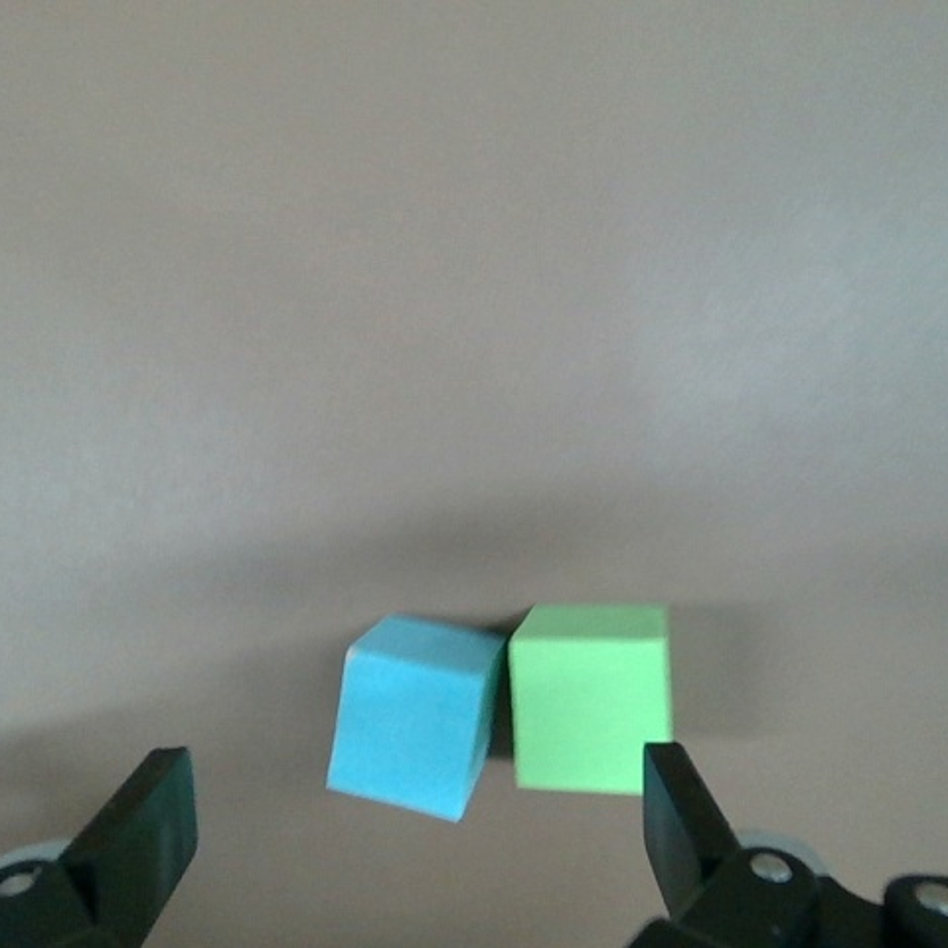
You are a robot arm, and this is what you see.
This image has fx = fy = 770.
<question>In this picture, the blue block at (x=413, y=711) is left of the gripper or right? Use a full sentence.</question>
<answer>From the hand's current position, the blue block at (x=413, y=711) is to the left.</answer>
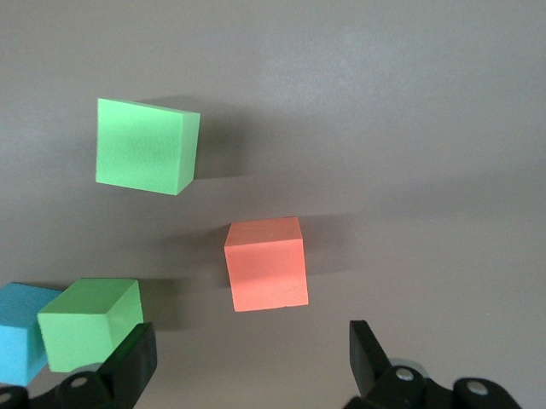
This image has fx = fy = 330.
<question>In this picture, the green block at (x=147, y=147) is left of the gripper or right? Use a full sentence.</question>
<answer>From the hand's current position, the green block at (x=147, y=147) is to the left.</answer>
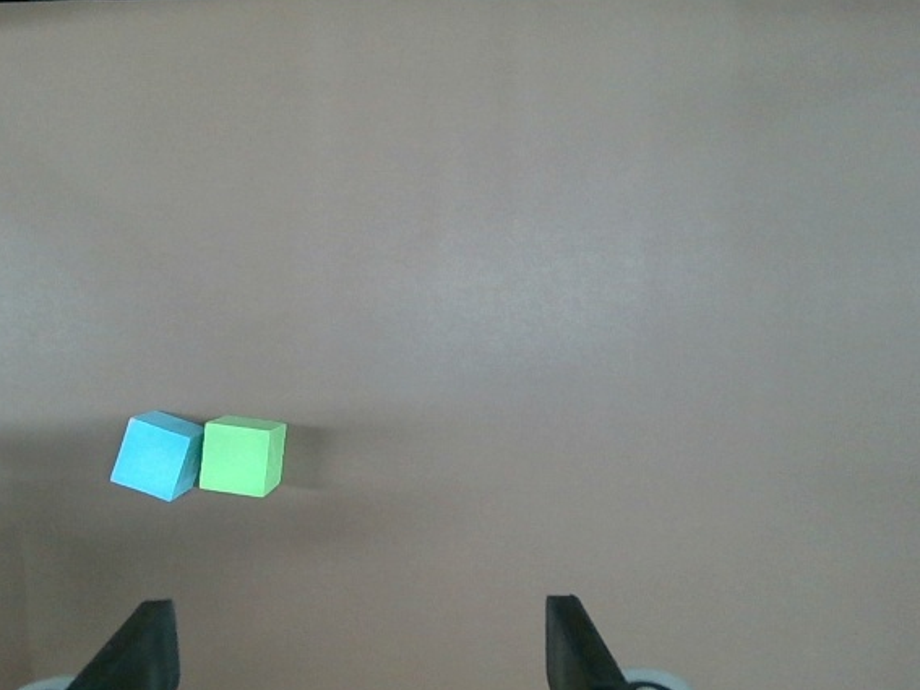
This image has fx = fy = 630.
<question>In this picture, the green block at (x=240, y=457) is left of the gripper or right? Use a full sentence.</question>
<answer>From the hand's current position, the green block at (x=240, y=457) is to the left.</answer>
